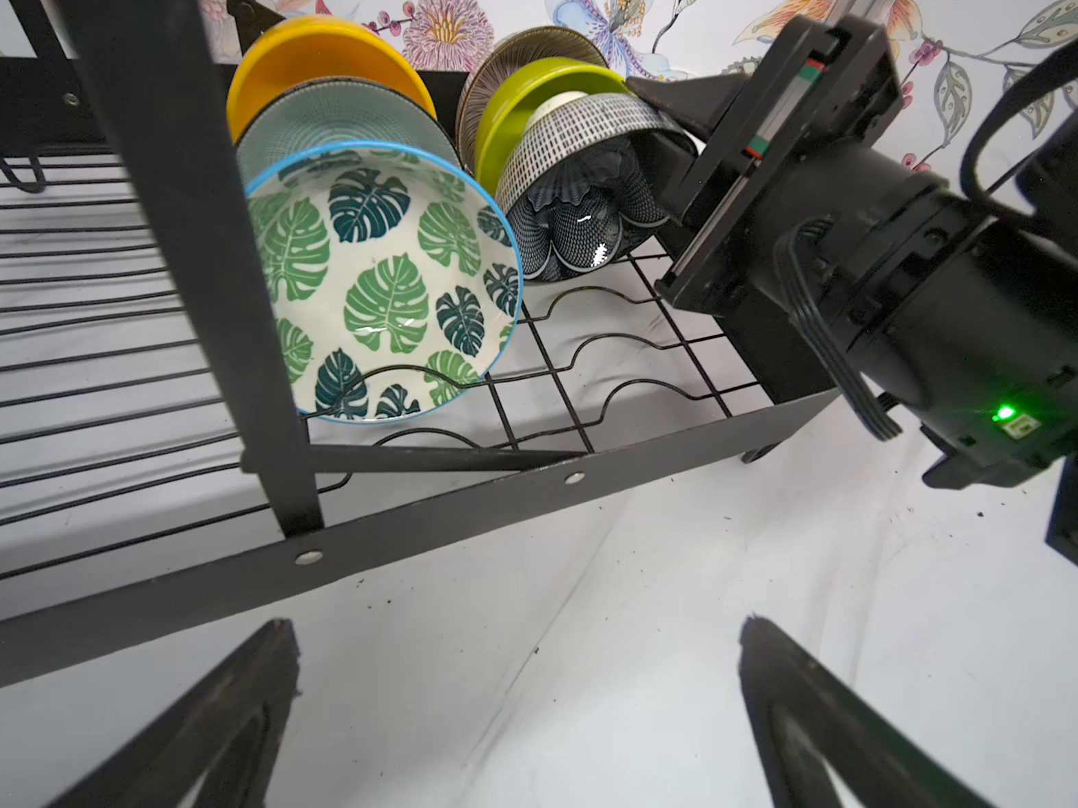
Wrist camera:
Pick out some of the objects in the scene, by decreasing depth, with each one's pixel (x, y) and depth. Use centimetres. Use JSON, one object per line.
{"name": "brown bowl", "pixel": [515, 51], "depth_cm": 27.0}
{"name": "green bowl", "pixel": [508, 114], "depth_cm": 25.0}
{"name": "leaf pattern bowl", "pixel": [393, 279], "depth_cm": 23.3}
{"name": "orange bowl", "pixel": [297, 50], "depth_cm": 22.1}
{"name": "teal bowl", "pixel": [315, 113], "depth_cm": 19.2}

